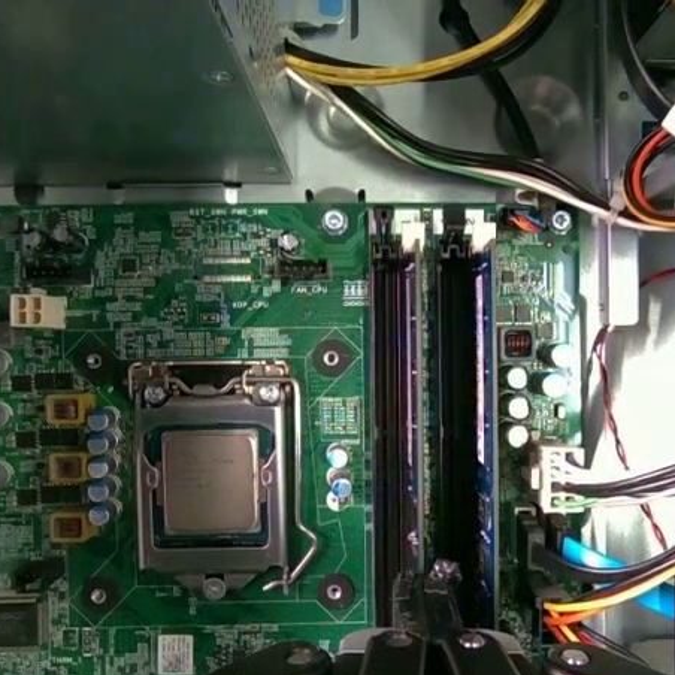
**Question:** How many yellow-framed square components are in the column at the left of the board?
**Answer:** Three

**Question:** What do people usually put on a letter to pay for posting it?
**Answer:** A postage stamp

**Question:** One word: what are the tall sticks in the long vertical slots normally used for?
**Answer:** Memory

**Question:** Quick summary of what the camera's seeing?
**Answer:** The inside of an open desktop computer, with a green circuit board, assorted cables and part of a black gripper at the bottom edge.

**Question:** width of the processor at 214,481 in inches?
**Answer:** The estimated width of the processor at 214,481 is 1.2 inches.

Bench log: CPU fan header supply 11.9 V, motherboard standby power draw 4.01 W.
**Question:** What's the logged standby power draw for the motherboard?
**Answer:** The motherboard's standby power draw is logged as 4.01 W.

